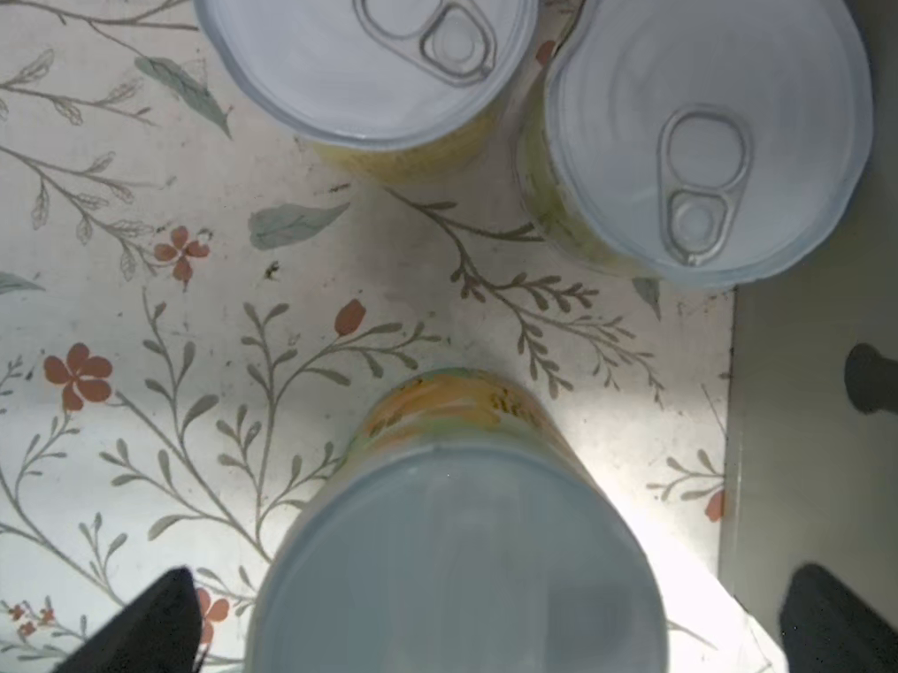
- How do I reposition the tool tip sideways and up or down so it's aimed at the orange-yellow can at x=458, y=613? A rough figure will do.
- Left 0 cm, then down 1 cm
